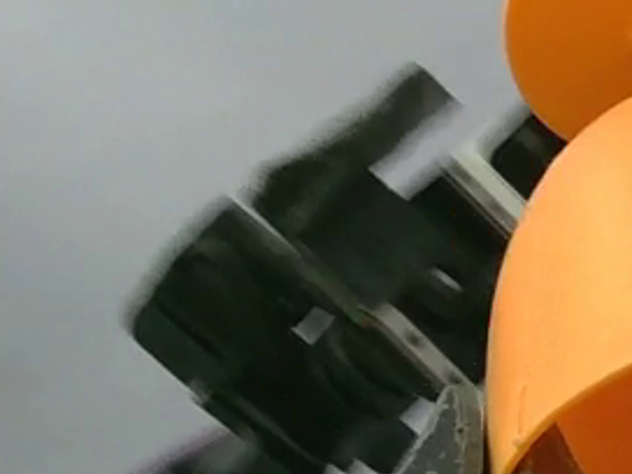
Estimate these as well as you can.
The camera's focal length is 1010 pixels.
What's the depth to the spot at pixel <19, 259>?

782mm.

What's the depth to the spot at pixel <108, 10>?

770mm.

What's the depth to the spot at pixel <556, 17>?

229mm.

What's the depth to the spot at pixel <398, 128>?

346mm.

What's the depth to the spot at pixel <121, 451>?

782mm.

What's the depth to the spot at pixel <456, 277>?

385mm.

